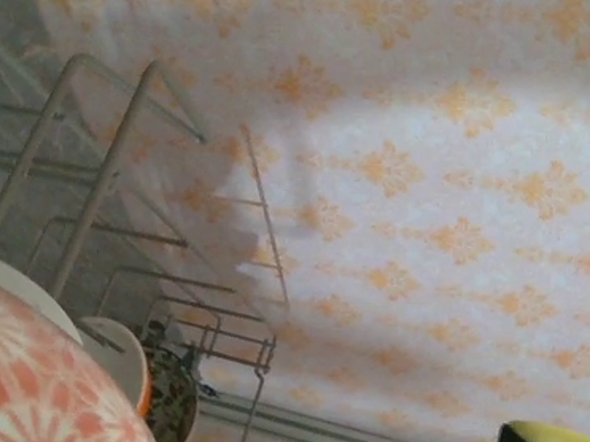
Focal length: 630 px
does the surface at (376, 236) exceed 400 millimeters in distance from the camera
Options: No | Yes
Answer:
Yes
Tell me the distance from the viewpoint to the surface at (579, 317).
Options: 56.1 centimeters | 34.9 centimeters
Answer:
56.1 centimeters
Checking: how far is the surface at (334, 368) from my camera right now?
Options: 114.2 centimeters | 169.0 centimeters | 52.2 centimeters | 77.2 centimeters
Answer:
77.2 centimeters
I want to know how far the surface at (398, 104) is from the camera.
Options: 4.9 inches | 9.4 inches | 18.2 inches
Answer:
18.2 inches
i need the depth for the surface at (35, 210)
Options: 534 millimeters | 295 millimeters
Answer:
534 millimeters
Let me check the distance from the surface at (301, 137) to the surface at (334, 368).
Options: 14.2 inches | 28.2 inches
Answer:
14.2 inches
